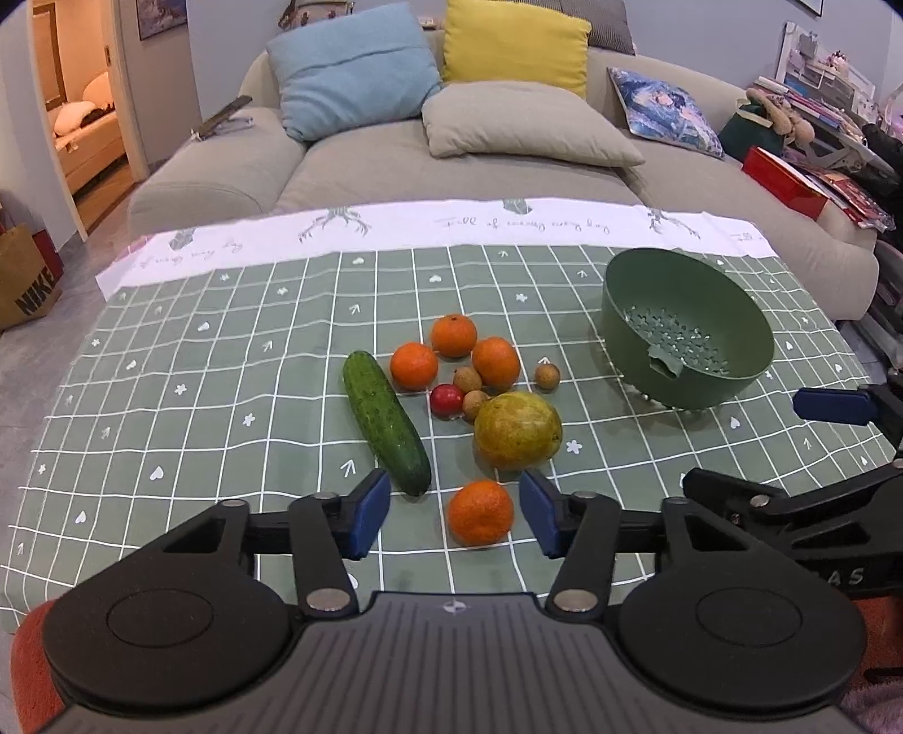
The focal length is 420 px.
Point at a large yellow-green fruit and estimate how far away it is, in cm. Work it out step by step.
Pixel: (515, 429)
Opposite edges: (474, 430), (561, 430)
Apparent span = 561 − 474 = 87 px
True span ≈ 6.4 cm
Distance = focal length × true span / apparent span = 420 × 6.4 / 87 = 30.9 cm
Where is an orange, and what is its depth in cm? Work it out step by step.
Pixel: (412, 365)
Opposite edges: (397, 349), (430, 383)
Apparent span = √((430 − 397)² + (383 − 349)²) = 47 px
True span ≈ 4.2 cm
Distance = focal length × true span / apparent span = 420 × 4.2 / 47 = 37.5 cm
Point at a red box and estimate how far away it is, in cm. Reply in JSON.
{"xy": [776, 174], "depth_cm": 82.9}
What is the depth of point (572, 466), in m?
0.337
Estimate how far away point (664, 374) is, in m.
0.307
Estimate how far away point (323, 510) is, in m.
0.102
